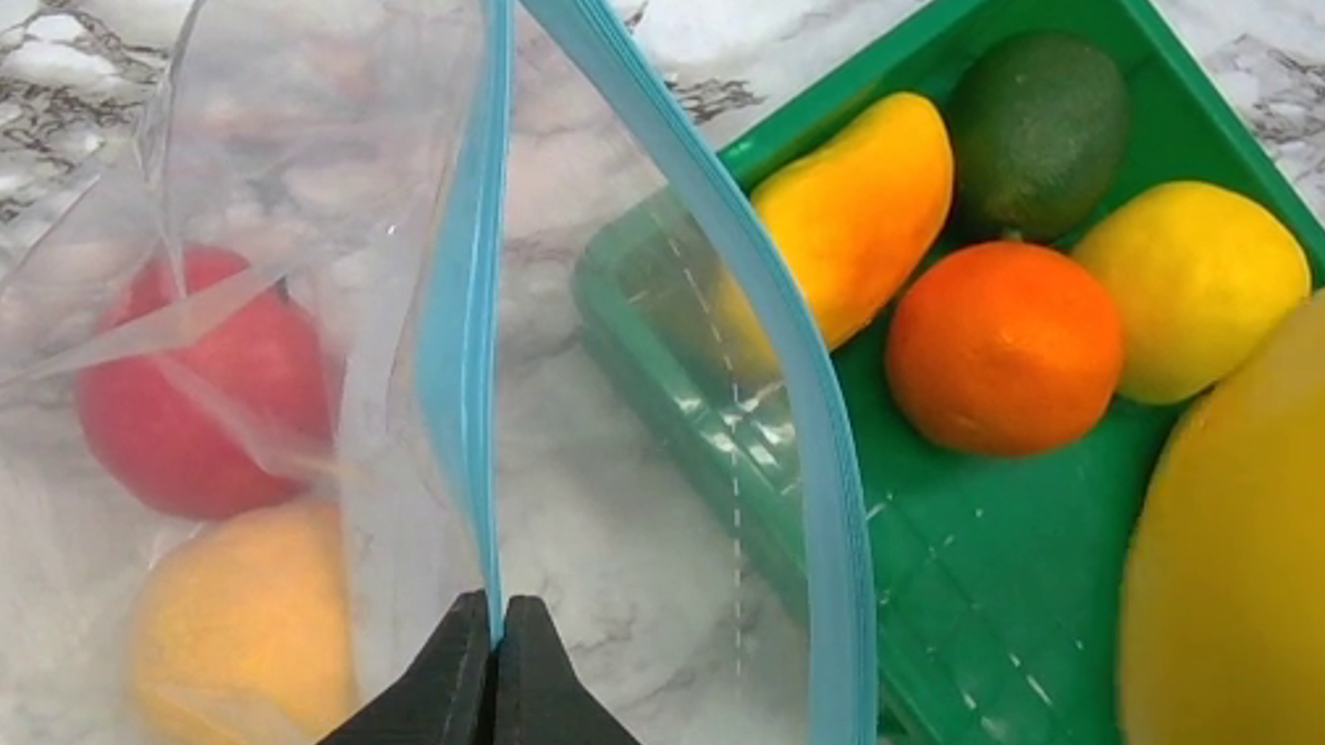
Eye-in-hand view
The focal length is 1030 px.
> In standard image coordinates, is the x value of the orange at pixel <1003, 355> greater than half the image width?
yes
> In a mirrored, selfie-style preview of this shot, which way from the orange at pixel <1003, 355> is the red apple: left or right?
right
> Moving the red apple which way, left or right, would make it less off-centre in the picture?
right
